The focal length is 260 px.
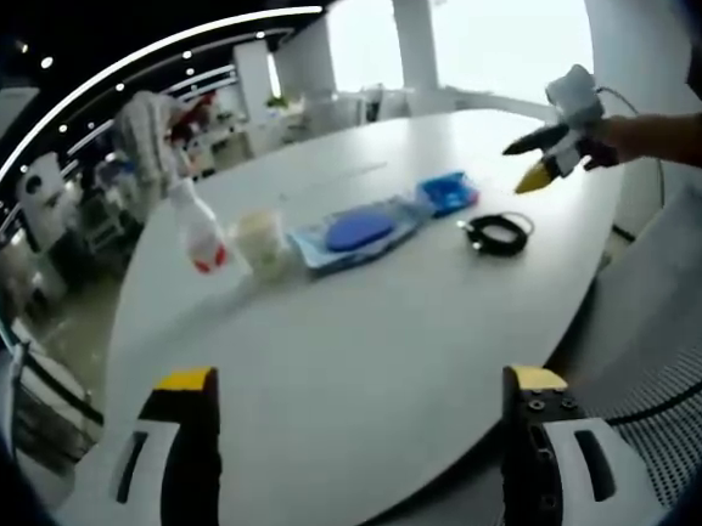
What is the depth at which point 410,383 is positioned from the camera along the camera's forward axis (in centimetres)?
21.6

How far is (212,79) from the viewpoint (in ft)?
12.903

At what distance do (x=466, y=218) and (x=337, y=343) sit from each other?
0.307 meters

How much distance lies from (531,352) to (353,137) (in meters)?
1.009

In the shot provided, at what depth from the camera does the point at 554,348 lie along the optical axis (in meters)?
0.201

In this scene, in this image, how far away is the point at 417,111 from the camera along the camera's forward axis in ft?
4.584

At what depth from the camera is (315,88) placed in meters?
4.152

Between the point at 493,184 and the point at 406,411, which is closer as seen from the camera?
the point at 406,411

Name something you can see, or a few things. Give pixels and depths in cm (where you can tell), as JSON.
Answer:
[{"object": "black cable coil", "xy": [498, 232]}, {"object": "paper cup", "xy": [259, 238], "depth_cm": 31.5}, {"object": "blue tissue pack", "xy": [449, 193], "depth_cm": 44.9}, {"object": "blue disc", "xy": [357, 232], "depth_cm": 39.6}, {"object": "water bottle", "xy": [197, 226]}, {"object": "white table", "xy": [359, 341], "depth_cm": 26.1}]

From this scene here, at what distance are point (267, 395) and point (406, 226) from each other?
1.014 feet

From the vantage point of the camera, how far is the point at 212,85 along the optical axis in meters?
4.002

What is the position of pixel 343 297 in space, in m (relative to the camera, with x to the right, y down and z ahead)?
(-0.009, 0.042, 0.315)

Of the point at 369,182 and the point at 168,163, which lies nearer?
the point at 369,182

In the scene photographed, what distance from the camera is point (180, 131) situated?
6.099 feet

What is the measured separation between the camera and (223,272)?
1.283 ft

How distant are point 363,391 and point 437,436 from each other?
8.0 cm

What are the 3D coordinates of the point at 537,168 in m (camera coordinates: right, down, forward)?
(0.225, -0.116, 0.238)

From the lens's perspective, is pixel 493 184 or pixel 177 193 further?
pixel 493 184
